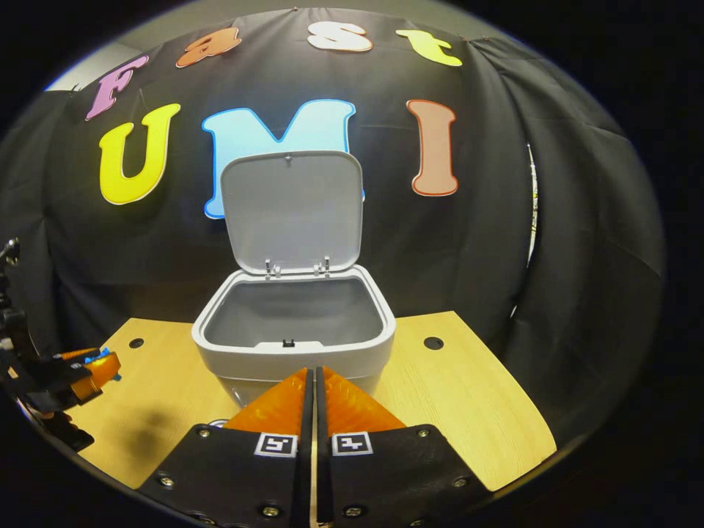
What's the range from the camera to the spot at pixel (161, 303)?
516 mm from the camera.
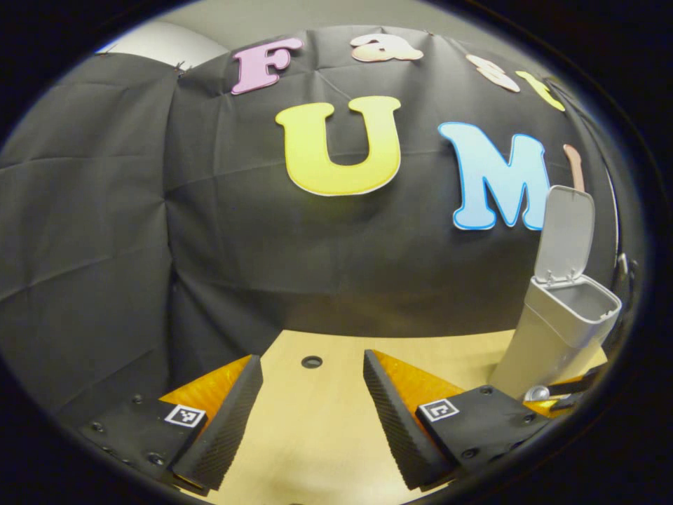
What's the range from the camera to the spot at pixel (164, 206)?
707 mm from the camera.
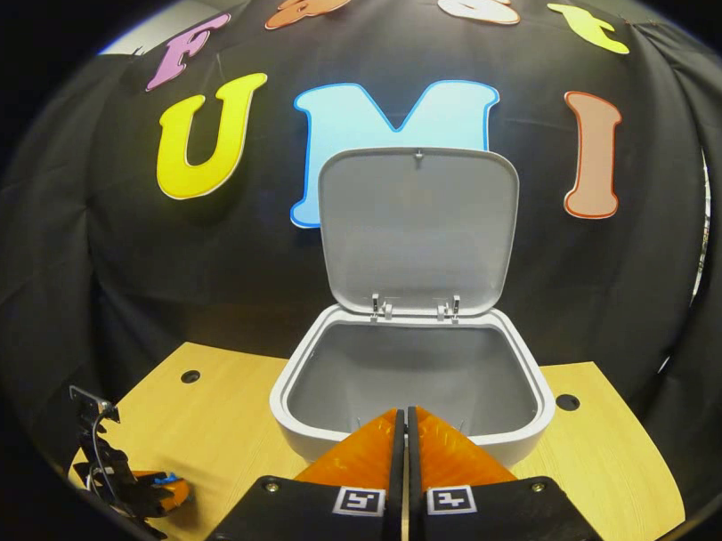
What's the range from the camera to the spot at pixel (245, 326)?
614 mm from the camera.
